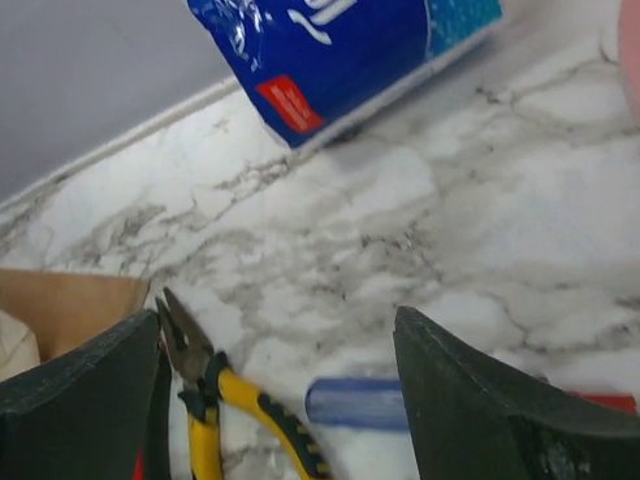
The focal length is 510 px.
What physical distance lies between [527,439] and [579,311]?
147 millimetres

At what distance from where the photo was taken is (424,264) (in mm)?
233

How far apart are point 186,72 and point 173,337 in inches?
7.58

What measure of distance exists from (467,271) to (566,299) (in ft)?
0.131

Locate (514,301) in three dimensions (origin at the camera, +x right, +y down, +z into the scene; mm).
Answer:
(78, 25, 208)

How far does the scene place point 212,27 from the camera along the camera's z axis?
8.29 inches

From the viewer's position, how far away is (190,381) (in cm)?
25.7

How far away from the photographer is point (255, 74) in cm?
21.4

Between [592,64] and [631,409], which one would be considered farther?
[592,64]

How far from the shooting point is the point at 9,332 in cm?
28.4

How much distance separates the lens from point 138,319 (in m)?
0.132

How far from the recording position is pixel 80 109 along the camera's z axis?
38.4 centimetres

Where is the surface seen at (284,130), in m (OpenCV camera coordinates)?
(-0.016, -0.049, 0.231)

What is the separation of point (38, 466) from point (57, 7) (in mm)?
316

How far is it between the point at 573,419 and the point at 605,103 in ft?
0.632

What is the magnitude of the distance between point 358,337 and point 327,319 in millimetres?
19

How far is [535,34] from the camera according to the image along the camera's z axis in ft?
0.827

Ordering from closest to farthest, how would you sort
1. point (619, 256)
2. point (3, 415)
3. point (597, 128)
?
1. point (3, 415)
2. point (619, 256)
3. point (597, 128)

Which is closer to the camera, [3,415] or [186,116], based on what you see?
[3,415]

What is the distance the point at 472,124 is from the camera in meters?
0.250

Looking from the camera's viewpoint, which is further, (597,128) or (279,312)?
(279,312)

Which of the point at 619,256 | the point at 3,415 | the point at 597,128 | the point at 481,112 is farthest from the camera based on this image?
the point at 481,112

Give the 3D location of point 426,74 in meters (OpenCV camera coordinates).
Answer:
(0.049, -0.076, 0.239)
